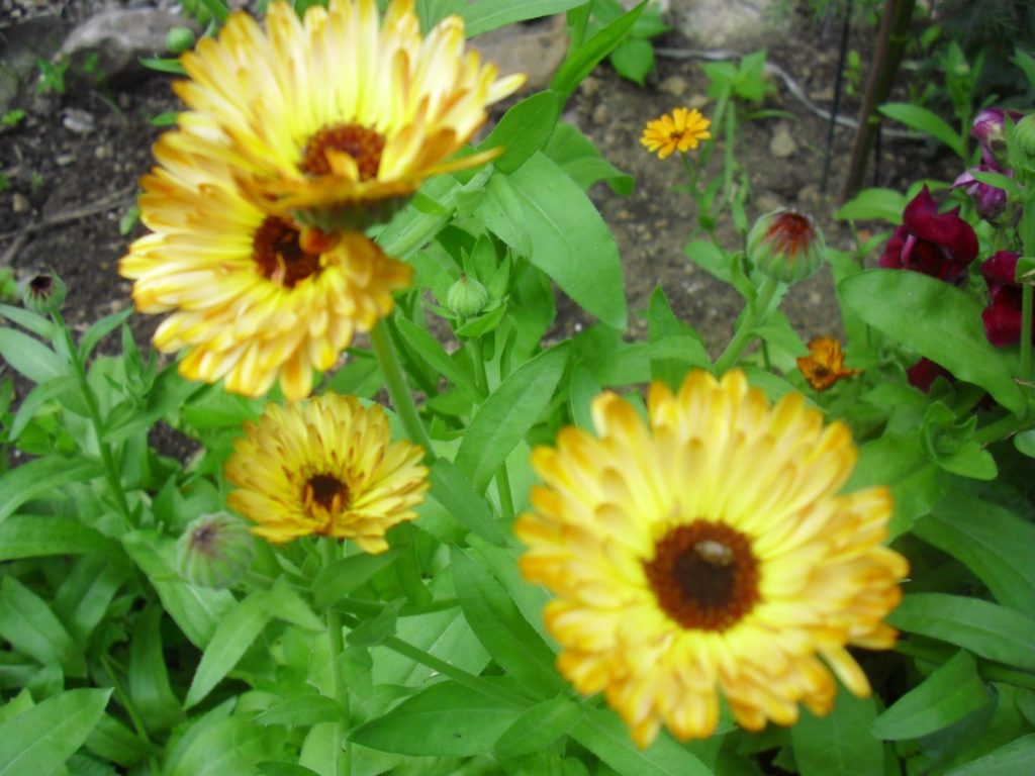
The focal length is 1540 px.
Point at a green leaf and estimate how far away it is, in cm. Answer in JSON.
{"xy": [935, 327], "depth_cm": 37.5}
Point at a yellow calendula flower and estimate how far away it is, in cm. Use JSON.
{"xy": [708, 558], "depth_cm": 28.2}
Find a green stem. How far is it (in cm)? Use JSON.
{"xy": [96, 423], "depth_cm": 41.6}
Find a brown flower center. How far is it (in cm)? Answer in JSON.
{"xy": [703, 575], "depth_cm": 28.0}
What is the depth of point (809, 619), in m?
0.268
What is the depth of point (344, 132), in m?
0.285
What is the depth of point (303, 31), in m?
0.286
